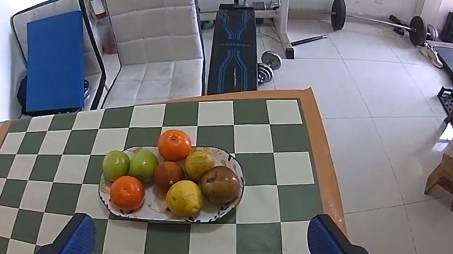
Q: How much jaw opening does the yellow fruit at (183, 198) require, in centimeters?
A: 5.8 centimeters
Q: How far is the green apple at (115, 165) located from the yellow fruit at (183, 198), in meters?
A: Straight line: 0.150 meters.
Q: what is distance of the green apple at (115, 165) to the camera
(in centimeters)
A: Approximately 49.9 centimeters.
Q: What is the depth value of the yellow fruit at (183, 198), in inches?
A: Its depth is about 17.3 inches.
